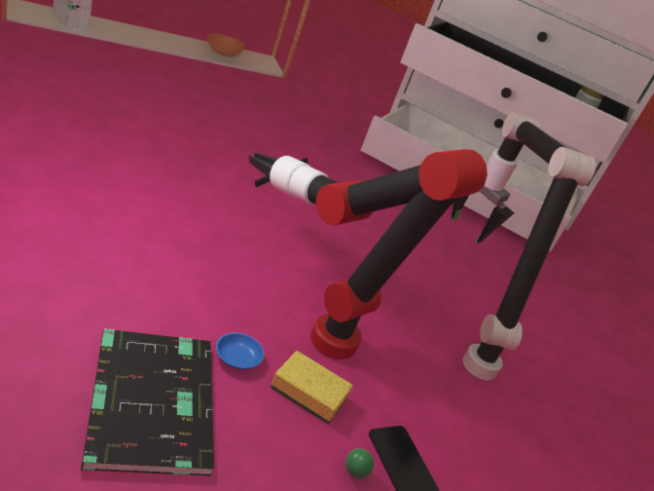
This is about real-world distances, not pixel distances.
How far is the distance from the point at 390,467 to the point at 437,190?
16.78 inches

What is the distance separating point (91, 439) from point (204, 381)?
0.632ft

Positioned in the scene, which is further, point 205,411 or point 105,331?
point 105,331

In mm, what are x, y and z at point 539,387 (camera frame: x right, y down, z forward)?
(423, 281, 1293)

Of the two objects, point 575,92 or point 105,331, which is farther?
point 575,92

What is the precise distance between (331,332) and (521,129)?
1.849ft

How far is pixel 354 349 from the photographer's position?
1.172 meters

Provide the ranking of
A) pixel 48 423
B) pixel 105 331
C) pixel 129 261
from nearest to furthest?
pixel 48 423, pixel 105 331, pixel 129 261

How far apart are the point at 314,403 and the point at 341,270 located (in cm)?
42.3

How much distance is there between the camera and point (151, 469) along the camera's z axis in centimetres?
87.3

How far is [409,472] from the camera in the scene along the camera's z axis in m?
1.003

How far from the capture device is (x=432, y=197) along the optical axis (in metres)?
0.939

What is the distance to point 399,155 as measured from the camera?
1.860 metres

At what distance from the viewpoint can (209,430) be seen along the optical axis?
3.086 feet

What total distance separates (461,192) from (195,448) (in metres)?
0.516

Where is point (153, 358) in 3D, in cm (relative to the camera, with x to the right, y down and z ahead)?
(-26.7, 17.4, 101.6)

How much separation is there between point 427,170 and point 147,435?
1.757ft

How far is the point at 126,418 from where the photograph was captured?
913 millimetres

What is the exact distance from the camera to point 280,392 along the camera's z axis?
1058 mm

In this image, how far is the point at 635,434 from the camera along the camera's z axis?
4.156ft

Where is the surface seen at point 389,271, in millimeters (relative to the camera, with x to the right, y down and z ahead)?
(102, 42, 1062)

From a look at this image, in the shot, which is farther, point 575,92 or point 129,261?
point 575,92

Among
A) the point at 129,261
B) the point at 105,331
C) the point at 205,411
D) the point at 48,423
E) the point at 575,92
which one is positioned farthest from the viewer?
the point at 575,92
